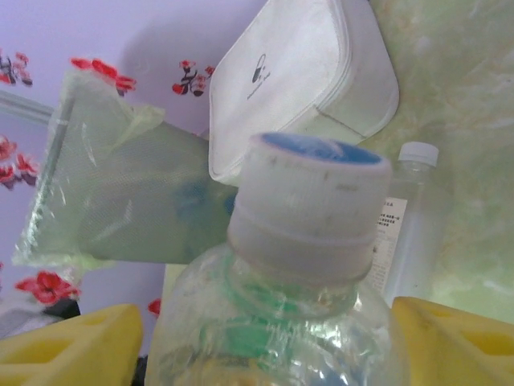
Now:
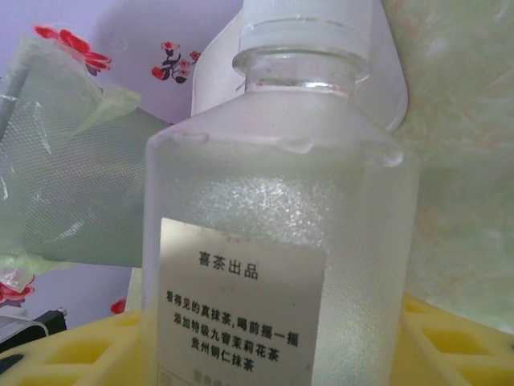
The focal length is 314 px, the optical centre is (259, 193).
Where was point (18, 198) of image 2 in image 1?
[72, 203]
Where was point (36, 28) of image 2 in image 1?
[73, 60]
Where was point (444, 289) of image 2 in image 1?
[437, 255]
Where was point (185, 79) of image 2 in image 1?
[202, 92]
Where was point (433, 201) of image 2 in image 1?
hidden
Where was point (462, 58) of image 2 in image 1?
[443, 52]
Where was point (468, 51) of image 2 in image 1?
[448, 46]
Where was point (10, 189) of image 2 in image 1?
[66, 196]
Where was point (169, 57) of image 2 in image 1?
[186, 74]
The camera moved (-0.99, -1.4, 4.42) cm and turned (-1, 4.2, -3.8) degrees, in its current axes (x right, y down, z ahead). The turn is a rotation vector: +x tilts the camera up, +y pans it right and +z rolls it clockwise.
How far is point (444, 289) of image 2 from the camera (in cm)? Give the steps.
In image 1: (437, 255)
Lens distortion: small
Without the rotation = (437, 255) rotated by (1, -4.2, 3.8) degrees = (403, 258)
Shift in x = 403 - 444 = -41 px
Pixels from centre = 403 - 259 = 144 px
Depth = (focal length × move right - pixels from centre × move ahead) / shift = (314 × (-0.99) - 144 × 4.42) / (-41) = (-310.86 - 636.48) / (-41) = -947.34 / (-41) = 23.1 cm
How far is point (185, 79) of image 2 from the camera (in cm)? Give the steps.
In image 1: (202, 92)
Lens distortion: small
Without the rotation = (202, 92) rotated by (1, -4.2, 3.8) degrees = (185, 80)
Shift in y = 80 - 79 = 1 px, too small to triangulate
Estimated depth ≈ 59.1 cm
